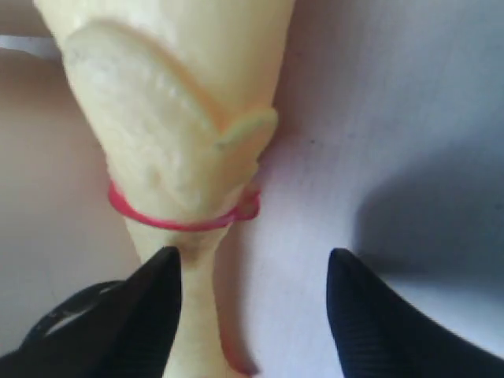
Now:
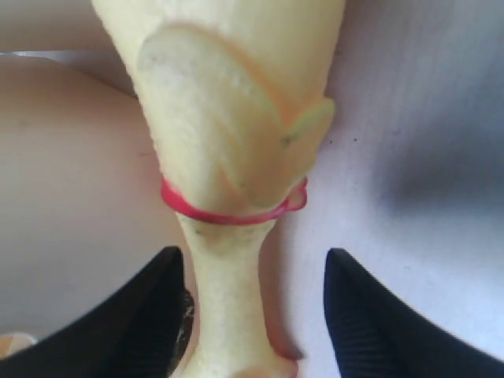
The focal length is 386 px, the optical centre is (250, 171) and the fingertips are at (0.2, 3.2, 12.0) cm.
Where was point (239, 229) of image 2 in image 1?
[184, 235]
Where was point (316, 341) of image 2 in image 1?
[271, 356]
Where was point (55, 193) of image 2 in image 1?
out of view
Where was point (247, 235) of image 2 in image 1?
[194, 242]
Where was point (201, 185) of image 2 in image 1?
[139, 187]
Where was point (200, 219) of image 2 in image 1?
[143, 224]
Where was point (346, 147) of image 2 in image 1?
[303, 154]
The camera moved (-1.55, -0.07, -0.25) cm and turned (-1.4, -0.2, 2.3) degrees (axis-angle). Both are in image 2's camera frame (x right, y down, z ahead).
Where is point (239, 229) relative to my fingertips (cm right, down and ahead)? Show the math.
Match in image 1: (184, 235)
Lens distortion: small
With the camera's turn undone = (184, 235) rotated by (1.4, 0.2, -2.3) degrees = (188, 228)
Parallax in x = 188 - 239 = -51 px
Pixels from centre = 188 - 250 = -62 px
Depth = (focal length × move right - pixels from centre × move ahead) / parallax = (386 × (-1.55) - (-62) × (-0.25)) / (-51) = (-598.3 - 15.5) / (-51) = -613.8 / (-51) = 12.0 cm
Right of the camera = (x - centre x) × depth / focal length = (239 - 250) × 12.0 / 386 = -0.3 cm
Down from the camera = (y - centre y) × depth / focal length = (229 - 171) × 12.0 / 386 = 1.8 cm
From the fingertips = (right, down, depth) - fingertips = (-0.3, 1.8, 12.0) - (0.2, 3.2, 12.0) = (-0.5, -1.4, 0.0) cm
Between the fingers? maybe
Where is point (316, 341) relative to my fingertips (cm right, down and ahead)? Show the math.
Match in image 1: (271, 356)
Lens distortion: small
With the camera's turn undone = (271, 356) rotated by (1.4, 0.2, -2.3) degrees = (279, 344)
Parallax in x = 279 - 316 = -37 px
Pixels from centre = 279 - 250 = 29 px
Depth = (focal length × move right - pixels from centre × move ahead) / parallax = (386 × (-1.55) - 29 × (-0.25)) / (-37) = (-598.3 - (-7.25)) / (-37) = -591.05 / (-37) = 16.0 cm
Right of the camera = (x - centre x) × depth / focal length = (316 - 250) × 16.0 / 386 = 2.7 cm
Down from the camera = (y - centre y) × depth / focal length = (341 - 171) × 16.0 / 386 = 7.0 cm
From the fingertips = (right, down, depth) - fingertips = (2.7, 7.0, 16.0) - (0.2, 3.2, 12.0) = (2.5, 3.8, 4.0) cm
Between the fingers? no
